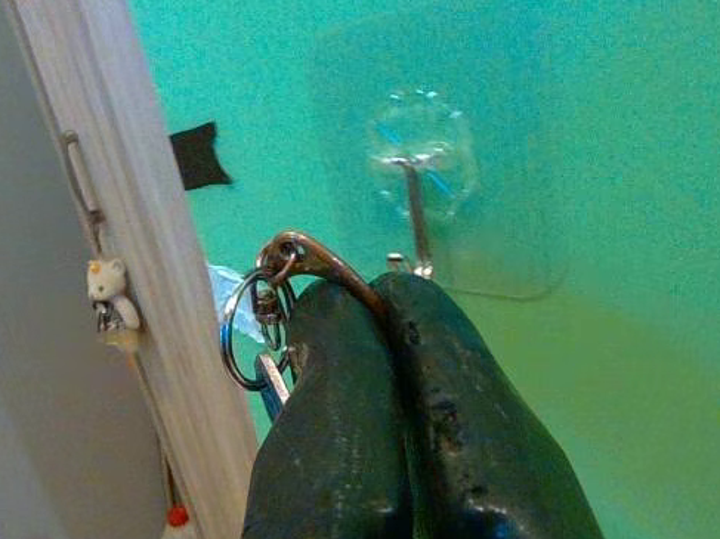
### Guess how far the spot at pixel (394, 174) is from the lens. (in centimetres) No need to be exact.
14 cm

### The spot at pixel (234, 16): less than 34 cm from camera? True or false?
true

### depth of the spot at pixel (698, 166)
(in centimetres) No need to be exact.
10 cm

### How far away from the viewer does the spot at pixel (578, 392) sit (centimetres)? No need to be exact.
13 cm

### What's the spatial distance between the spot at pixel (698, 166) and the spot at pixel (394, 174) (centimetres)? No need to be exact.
6 cm

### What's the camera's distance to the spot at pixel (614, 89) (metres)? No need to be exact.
0.10 m

